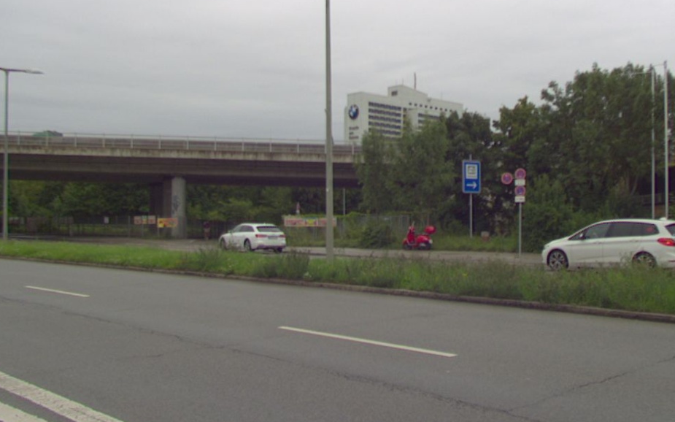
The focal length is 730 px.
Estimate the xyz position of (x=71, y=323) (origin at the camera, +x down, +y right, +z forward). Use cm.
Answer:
(155, -374, 1042)

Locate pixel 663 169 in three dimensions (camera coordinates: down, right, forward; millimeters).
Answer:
(-1942, 15495, 34017)

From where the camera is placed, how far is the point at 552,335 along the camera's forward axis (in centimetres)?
896

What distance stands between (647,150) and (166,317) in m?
29.0

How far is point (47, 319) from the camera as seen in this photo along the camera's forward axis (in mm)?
11125

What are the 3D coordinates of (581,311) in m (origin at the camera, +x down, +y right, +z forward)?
(1.42, 3.54, 10.44)

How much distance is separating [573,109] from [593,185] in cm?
421

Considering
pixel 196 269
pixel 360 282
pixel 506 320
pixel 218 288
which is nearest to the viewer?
pixel 506 320

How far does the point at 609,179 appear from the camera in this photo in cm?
3686

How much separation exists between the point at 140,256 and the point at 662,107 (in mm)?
23494

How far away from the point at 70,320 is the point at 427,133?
91.2 ft

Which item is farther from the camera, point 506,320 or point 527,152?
point 527,152

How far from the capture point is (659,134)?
34.6 metres

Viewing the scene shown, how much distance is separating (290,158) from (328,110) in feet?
144

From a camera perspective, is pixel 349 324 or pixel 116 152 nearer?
pixel 349 324

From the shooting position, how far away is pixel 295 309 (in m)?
11.8

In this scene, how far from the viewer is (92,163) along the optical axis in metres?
62.9

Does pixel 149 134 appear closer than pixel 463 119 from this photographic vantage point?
No

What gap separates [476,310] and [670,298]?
2.88m

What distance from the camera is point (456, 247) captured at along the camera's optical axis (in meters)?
34.7

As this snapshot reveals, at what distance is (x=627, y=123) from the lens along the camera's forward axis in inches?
1342

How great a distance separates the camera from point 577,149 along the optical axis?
127ft

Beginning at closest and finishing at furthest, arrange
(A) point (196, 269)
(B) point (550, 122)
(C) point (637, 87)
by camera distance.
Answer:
(A) point (196, 269), (C) point (637, 87), (B) point (550, 122)
